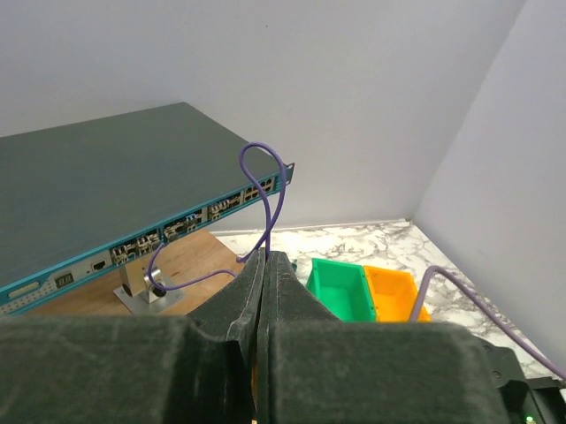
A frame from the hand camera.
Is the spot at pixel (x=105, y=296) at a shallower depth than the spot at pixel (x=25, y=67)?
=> nope
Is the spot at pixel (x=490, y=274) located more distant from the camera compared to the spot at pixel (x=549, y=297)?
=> yep
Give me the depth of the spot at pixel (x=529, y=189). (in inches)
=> around 33.1 inches
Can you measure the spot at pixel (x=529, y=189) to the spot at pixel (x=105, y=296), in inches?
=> around 38.8 inches
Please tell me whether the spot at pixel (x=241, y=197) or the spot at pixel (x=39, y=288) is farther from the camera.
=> the spot at pixel (x=241, y=197)
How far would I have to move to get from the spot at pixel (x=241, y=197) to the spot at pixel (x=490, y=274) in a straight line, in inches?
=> around 30.8 inches
